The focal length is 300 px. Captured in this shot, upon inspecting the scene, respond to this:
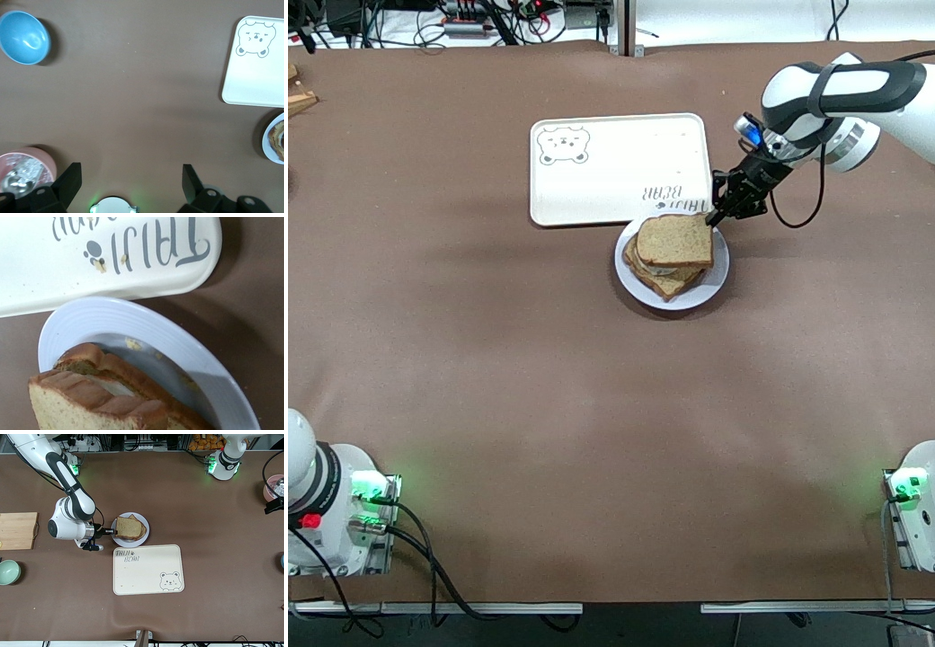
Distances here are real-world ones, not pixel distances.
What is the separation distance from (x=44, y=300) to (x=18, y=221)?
73mm

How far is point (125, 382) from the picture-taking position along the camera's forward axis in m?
0.238

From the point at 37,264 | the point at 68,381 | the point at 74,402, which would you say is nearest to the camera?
the point at 74,402

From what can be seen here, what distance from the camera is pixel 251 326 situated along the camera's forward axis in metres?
0.189

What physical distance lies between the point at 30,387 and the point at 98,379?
5.1 cm

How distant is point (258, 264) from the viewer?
0.171 meters

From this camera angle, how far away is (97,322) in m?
0.229

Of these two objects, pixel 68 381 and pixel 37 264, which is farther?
pixel 37 264

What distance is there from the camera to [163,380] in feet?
0.805

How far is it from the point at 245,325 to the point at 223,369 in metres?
0.037

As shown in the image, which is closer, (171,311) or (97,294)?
(171,311)

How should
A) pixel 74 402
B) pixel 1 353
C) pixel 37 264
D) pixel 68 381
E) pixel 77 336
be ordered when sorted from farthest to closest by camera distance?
pixel 1 353 > pixel 37 264 > pixel 77 336 > pixel 68 381 > pixel 74 402

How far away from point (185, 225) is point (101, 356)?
0.122 metres

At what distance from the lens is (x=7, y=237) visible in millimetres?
294

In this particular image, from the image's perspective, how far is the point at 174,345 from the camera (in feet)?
0.625

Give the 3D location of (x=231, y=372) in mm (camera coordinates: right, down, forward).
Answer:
(65, 35, 213)

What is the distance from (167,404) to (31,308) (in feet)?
0.564

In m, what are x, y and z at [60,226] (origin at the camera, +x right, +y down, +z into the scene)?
(-0.064, -0.077, 0.247)

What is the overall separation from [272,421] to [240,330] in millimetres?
74

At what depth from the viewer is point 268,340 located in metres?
0.186

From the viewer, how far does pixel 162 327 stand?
0.619 ft

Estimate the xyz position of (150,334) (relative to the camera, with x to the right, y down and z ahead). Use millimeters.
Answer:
(6, 7, 201)

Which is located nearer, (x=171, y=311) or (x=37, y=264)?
(x=171, y=311)
